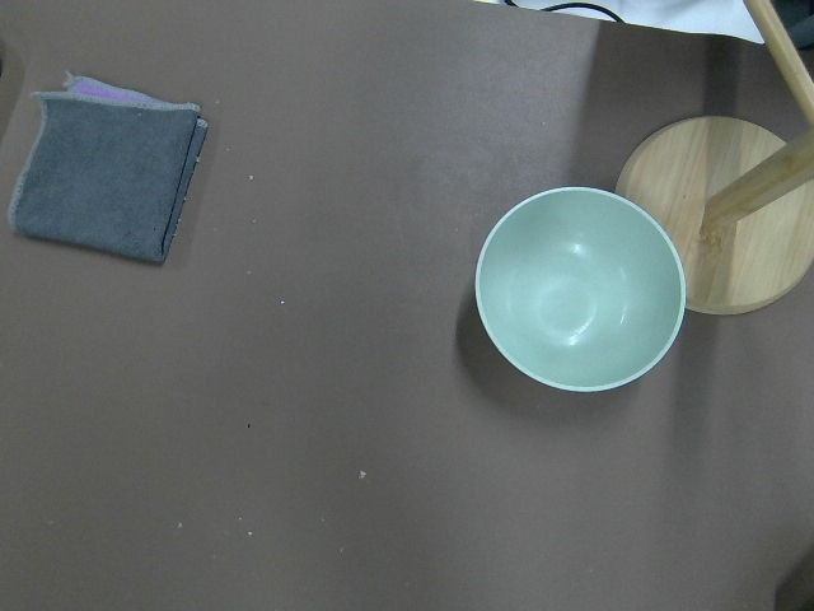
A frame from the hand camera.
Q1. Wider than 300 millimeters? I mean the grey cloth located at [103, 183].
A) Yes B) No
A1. B) No

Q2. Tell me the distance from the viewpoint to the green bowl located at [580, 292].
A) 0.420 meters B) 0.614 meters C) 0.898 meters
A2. A) 0.420 meters

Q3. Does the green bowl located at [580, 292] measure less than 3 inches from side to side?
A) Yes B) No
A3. B) No

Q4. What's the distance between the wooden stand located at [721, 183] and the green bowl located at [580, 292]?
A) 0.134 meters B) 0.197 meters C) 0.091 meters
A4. A) 0.134 meters

